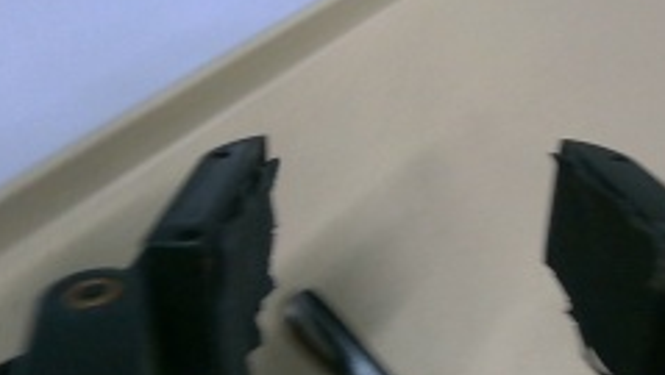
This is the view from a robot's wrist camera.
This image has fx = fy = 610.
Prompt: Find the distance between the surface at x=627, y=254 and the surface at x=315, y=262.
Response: The distance from the surface at x=627, y=254 to the surface at x=315, y=262 is 7.9 cm.

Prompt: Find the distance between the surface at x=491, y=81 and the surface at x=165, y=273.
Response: The distance from the surface at x=491, y=81 to the surface at x=165, y=273 is 13.4 cm.

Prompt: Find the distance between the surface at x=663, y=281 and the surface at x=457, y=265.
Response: The distance from the surface at x=663, y=281 to the surface at x=457, y=265 is 8.2 cm.

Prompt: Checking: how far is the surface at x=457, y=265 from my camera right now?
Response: In camera coordinates, the surface at x=457, y=265 has a depth of 15.3 cm.

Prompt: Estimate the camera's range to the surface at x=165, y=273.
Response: Relative to the camera, the surface at x=165, y=273 sits at a depth of 7.4 cm.

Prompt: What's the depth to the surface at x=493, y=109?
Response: From the viewpoint of this photo, the surface at x=493, y=109 is 17.6 cm away.

